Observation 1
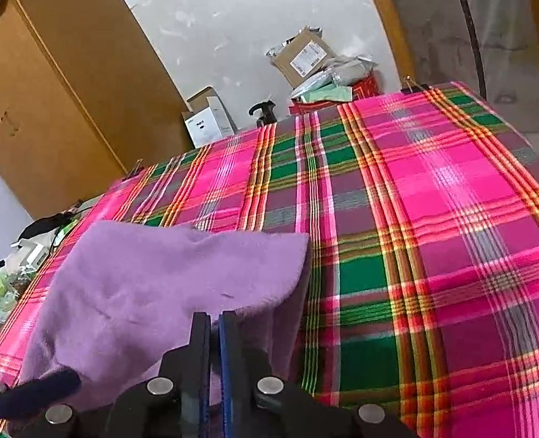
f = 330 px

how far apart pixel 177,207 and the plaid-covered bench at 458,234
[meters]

0.361

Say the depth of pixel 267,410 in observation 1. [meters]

0.074

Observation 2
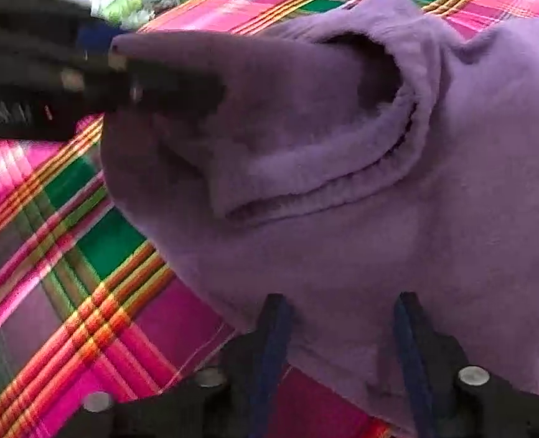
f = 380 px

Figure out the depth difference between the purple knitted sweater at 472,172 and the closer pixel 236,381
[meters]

0.044

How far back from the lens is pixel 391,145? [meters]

0.143

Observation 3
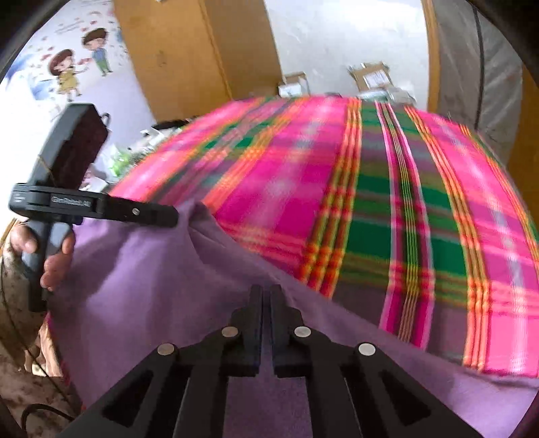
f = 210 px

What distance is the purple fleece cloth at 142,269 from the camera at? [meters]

0.165

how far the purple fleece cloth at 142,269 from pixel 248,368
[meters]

0.151

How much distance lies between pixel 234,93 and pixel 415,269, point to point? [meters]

1.071

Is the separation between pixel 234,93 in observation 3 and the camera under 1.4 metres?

Yes

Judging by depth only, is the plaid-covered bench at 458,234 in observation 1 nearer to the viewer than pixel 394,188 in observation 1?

Yes

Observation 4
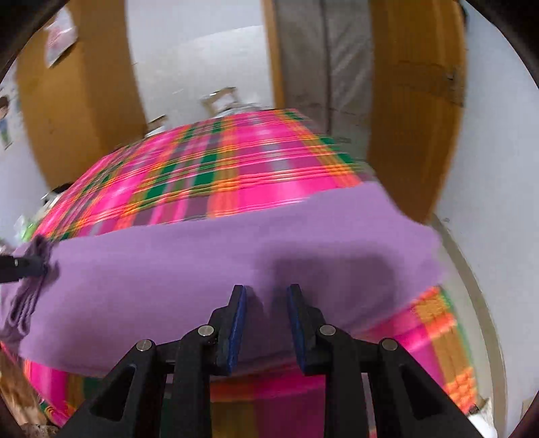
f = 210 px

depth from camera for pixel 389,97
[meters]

1.039

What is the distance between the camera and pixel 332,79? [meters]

1.256

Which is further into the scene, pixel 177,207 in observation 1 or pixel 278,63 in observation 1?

pixel 278,63 in observation 1

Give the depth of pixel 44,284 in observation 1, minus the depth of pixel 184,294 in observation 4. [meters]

0.307

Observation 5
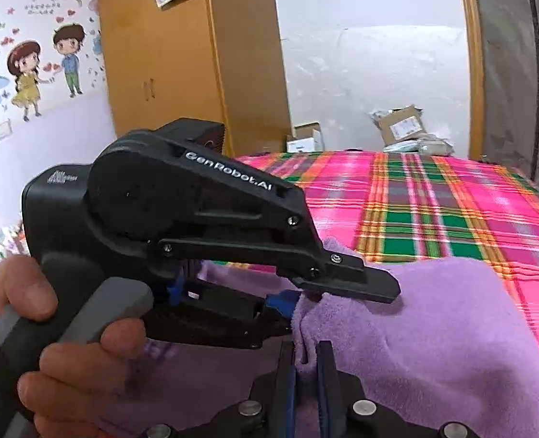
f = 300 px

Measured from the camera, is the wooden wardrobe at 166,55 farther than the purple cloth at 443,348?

Yes

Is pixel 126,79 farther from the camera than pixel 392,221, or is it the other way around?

pixel 126,79

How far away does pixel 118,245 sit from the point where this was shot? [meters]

0.105

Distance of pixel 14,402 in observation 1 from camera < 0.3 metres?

Yes

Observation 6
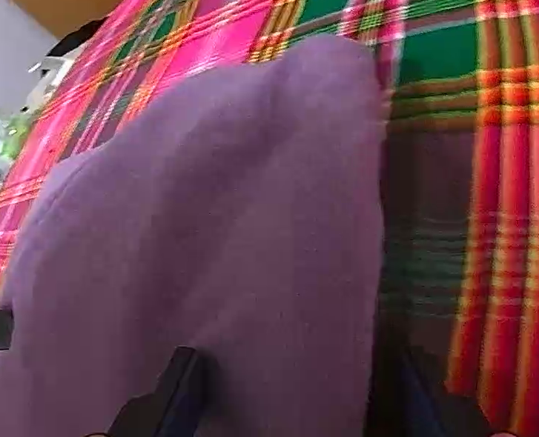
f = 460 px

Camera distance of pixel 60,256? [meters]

0.169

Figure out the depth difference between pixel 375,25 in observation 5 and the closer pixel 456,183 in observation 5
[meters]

0.701

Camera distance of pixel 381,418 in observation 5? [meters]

0.063

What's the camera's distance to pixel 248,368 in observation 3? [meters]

0.063

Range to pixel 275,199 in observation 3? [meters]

0.201

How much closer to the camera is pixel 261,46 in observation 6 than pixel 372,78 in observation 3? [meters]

0.456

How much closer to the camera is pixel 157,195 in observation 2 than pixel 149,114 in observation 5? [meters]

1.156

